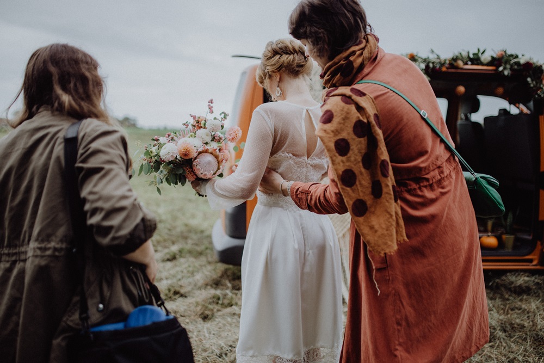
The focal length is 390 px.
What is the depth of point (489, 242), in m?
4.668
